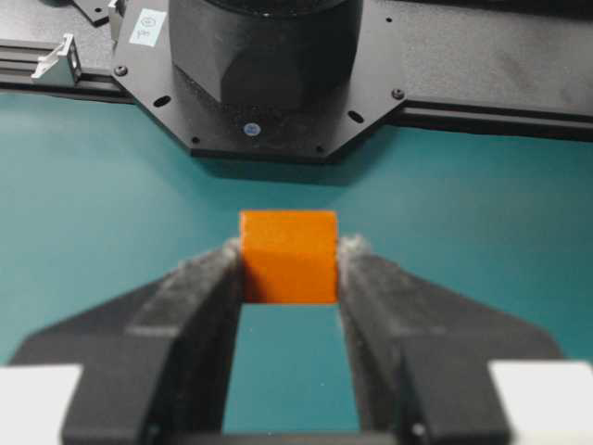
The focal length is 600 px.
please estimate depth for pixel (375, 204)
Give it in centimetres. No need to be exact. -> It's 37 cm away.
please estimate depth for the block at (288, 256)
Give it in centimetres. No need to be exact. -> It's 15 cm away.
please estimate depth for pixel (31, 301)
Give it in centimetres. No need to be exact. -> It's 31 cm away.
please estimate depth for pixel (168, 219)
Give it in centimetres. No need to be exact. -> It's 35 cm away.
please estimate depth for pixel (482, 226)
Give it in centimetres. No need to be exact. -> It's 36 cm away.
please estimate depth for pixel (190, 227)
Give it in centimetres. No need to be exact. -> It's 34 cm away.
